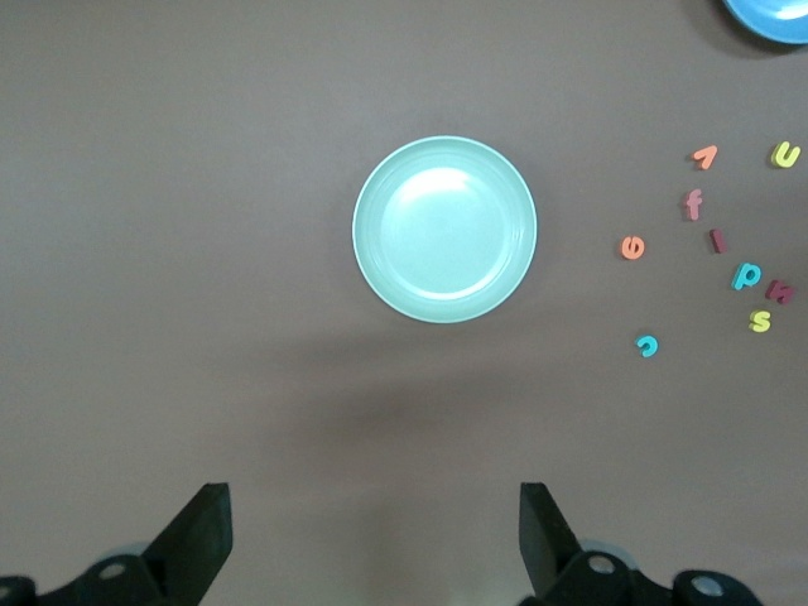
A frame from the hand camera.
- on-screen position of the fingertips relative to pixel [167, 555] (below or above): Above
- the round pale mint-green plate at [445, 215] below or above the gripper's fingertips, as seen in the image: Above
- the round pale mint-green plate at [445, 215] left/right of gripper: Right
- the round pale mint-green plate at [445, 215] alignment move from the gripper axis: Right: 5.0 centimeters, then up: 13.1 centimeters
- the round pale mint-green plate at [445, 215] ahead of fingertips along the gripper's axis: 38.6 centimeters
